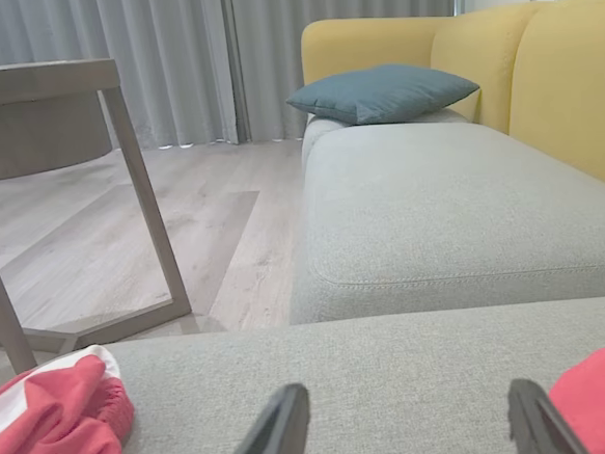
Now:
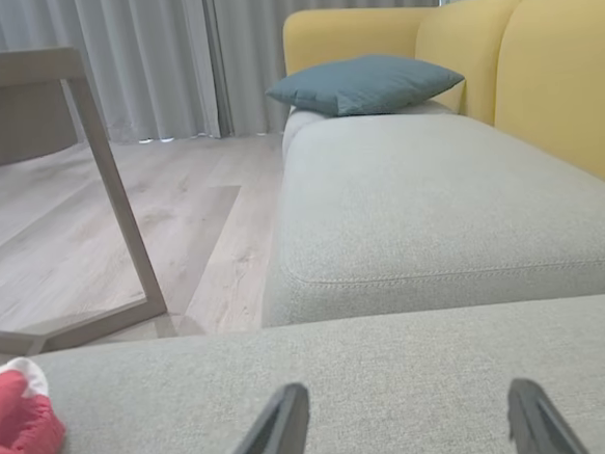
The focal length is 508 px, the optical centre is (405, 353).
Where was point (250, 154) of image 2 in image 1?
[268, 160]
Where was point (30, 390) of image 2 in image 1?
[106, 373]
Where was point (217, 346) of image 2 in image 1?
[260, 339]
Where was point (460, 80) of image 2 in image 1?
[475, 89]
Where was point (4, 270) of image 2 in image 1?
[34, 271]
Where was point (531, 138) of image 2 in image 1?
[545, 147]
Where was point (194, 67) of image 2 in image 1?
[214, 74]
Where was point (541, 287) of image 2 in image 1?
[555, 289]
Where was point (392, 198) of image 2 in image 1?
[414, 205]
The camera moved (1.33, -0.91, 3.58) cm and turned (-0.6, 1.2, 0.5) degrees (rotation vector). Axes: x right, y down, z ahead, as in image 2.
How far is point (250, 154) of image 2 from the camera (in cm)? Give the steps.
Match in image 1: (268, 160)
Lens distortion: small
Corrected for the turn = (268, 160) rotated by (0.6, -1.2, -0.5) degrees = (254, 154)
Disparity in x = 254 - 250 = 4 px, too small to triangulate
Depth by eye ≈ 284.7 cm
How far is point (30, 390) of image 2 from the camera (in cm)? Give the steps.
Match in image 1: (106, 373)
Lens distortion: too large to triangulate
Depth by eye ≈ 28.1 cm
